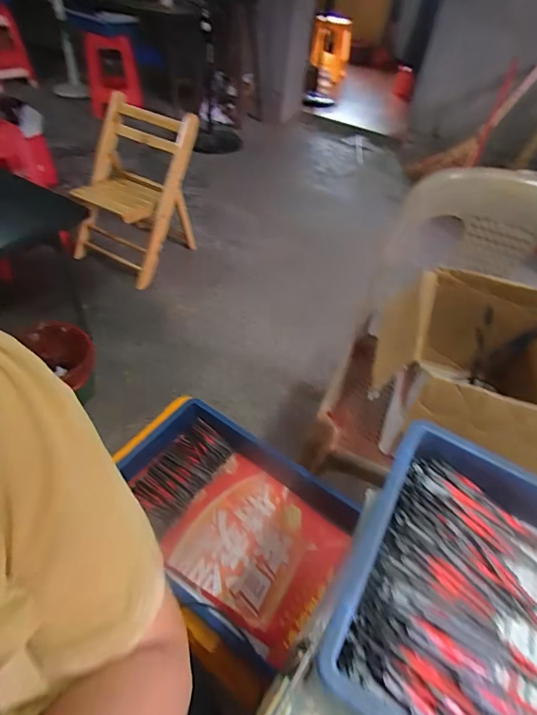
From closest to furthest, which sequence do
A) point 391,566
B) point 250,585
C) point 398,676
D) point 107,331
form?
1. point 398,676
2. point 391,566
3. point 250,585
4. point 107,331

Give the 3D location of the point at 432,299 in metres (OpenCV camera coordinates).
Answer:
(0.332, -0.117, 0.820)

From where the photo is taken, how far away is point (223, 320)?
5.171ft

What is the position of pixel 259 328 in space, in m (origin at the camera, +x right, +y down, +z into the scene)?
(-0.033, -0.108, 1.533)

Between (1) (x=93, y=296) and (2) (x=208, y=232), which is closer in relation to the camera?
(1) (x=93, y=296)

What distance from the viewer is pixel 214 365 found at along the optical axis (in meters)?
1.374

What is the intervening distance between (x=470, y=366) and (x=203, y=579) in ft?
2.092

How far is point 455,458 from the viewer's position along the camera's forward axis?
0.483m

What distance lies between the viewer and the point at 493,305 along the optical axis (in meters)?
0.751

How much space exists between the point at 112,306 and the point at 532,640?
4.959ft

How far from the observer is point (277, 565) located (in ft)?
2.278

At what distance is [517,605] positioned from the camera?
1.354 feet

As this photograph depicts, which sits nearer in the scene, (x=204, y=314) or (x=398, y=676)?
(x=398, y=676)

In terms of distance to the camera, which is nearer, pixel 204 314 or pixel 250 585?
pixel 250 585

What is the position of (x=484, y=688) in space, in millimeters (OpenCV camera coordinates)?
(186, 286, 350)

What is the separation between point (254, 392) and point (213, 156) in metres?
1.905

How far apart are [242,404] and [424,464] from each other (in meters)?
0.823

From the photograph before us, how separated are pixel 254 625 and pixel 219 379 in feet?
2.644

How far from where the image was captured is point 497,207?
2.506 feet

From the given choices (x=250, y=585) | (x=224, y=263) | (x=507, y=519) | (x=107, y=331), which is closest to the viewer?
(x=507, y=519)

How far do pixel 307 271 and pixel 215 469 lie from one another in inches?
53.72

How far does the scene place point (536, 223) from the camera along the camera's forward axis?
29.75 inches

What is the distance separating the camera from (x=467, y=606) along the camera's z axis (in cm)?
38.0
